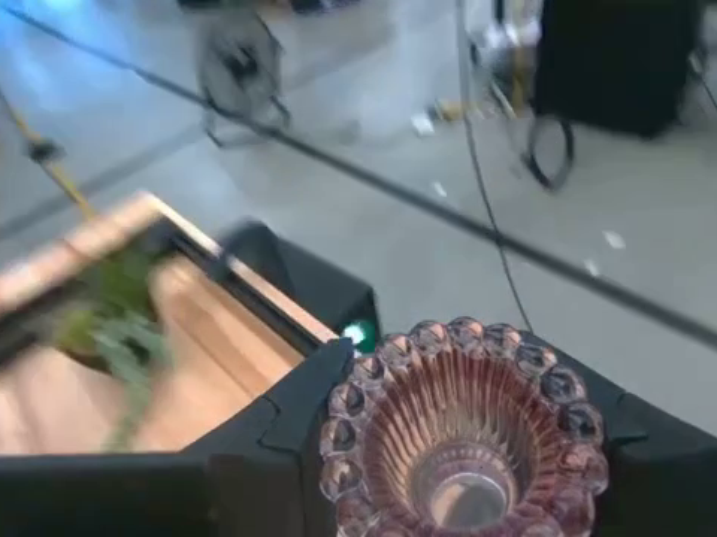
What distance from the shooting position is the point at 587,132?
7.140 feet

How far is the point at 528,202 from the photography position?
191.5 cm

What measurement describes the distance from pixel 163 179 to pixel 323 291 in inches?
70.59

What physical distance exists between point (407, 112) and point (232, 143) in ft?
3.15

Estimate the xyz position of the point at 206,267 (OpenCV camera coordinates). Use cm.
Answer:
(-18.7, -0.1, 61.0)

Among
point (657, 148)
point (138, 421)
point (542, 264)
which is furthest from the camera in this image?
point (657, 148)

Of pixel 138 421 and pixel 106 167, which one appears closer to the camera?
pixel 138 421

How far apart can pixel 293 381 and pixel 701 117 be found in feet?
8.71

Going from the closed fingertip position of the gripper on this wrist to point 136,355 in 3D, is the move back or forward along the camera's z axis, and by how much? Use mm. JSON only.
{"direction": "forward", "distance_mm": 391}

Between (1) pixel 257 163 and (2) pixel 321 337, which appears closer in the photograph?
(2) pixel 321 337

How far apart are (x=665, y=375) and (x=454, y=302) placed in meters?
0.65

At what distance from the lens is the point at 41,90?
3689 millimetres

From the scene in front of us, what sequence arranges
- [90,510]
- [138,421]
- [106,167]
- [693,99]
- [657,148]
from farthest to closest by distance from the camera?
[106,167], [693,99], [657,148], [138,421], [90,510]

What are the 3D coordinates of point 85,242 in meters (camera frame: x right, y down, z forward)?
(-0.388, -0.037, 0.708)

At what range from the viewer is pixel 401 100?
269.7 cm

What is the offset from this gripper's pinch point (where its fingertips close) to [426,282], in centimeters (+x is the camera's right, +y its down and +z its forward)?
(22.7, 3.1, 160.0)

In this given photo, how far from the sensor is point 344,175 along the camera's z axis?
226.6cm

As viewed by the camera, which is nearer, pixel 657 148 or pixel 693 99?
pixel 657 148

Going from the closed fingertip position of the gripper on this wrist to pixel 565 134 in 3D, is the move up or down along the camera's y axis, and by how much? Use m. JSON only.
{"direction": "up", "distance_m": 0.583}

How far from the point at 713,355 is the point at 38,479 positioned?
1.67 m

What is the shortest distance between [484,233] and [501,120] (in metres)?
0.85

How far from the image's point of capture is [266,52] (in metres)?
2.64

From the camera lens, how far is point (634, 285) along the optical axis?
153.6 cm

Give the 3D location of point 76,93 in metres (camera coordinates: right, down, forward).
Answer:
(-1.999, -1.251, 3.535)

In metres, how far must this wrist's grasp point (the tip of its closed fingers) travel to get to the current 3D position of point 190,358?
0.48

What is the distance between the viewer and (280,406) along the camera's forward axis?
0.228 ft

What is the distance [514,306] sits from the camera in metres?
1.57
